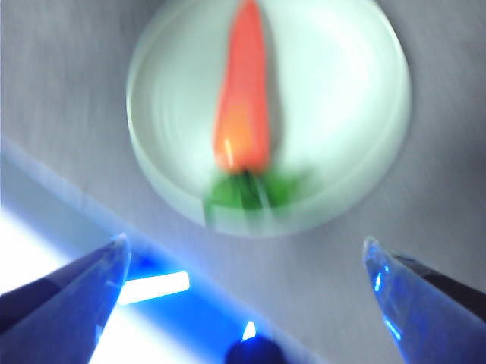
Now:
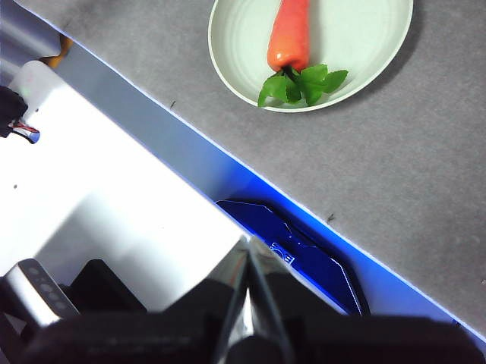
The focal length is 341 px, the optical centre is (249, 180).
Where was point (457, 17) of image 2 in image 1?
[457, 90]
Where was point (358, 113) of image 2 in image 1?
[336, 216]
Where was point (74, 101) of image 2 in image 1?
out of view
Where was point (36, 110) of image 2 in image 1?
out of view
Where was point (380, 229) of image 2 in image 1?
out of view
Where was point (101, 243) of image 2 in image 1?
out of view
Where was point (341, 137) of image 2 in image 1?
[316, 249]
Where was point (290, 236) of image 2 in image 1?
hidden
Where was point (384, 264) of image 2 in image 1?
out of view
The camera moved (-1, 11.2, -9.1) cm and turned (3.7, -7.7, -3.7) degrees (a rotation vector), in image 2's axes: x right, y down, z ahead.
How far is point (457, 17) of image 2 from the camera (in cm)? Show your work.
In image 1: (457, 90)
Lens distortion: small
Corrected for the turn = (457, 90) rotated by (-3.7, 7.7, 3.7) degrees = (528, 122)
Parallax in y = 122 - 17 = 105 px
Pixels from centre = 122 - 180 = -58 px
Depth = (focal length · move down - pixels from centre · move ahead) / parallax = (341 · 11.2 - (-58) · (-9.1)) / 105 = (3819.2 - 527.8) / 105 = 3291.4 / 105 = 31.3 cm
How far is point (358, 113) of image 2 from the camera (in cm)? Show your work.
In image 1: (336, 216)
Lens distortion: small
Corrected for the turn = (336, 216) rotated by (-3.7, 7.7, 3.7) degrees = (385, 248)
Parallax in y = 248 - 113 = 135 px
Pixels from centre = 248 - 180 = 68 px
Depth = (focal length · move down - pixels from centre · move ahead) / parallax = (341 · 11.2 - 68 · (-9.1)) / 135 = (3819.2 - (-618.8)) / 135 = 4438 / 135 = 32.9 cm
